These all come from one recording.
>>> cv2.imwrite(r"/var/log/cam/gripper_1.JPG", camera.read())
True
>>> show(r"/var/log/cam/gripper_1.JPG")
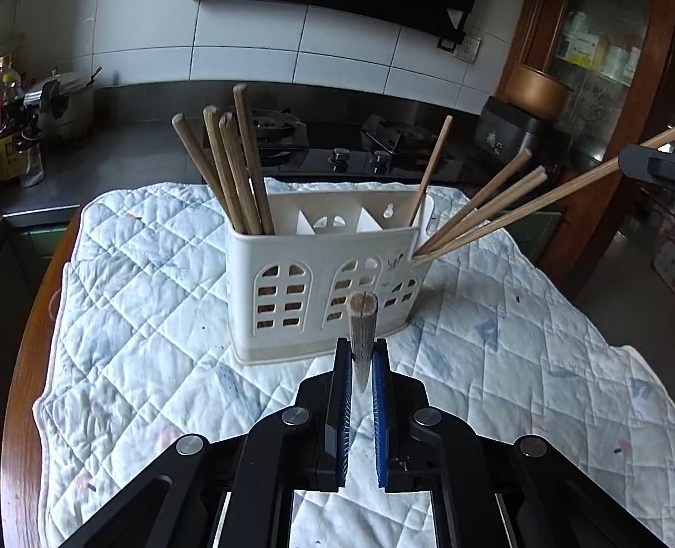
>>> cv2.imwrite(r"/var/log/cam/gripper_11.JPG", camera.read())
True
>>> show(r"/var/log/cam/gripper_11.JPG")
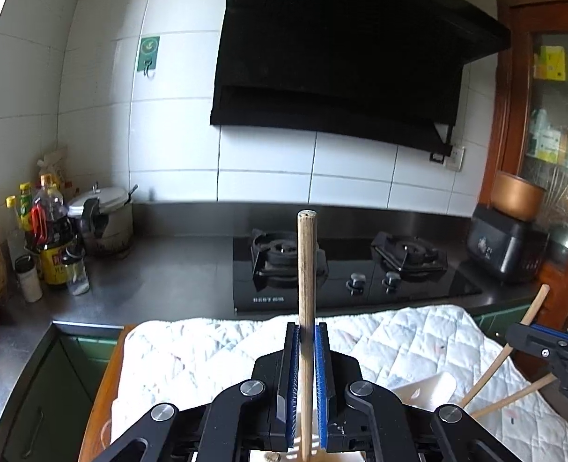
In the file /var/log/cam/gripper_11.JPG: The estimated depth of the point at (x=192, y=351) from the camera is 445 mm.
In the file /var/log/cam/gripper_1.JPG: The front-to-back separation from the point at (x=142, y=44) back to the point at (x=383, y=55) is 273 mm.
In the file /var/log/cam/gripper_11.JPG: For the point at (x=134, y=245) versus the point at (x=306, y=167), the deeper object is the point at (x=306, y=167).
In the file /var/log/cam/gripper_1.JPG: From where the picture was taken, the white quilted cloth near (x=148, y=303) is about 336 mm away.
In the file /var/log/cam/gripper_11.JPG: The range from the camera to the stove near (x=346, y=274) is 802 mm.
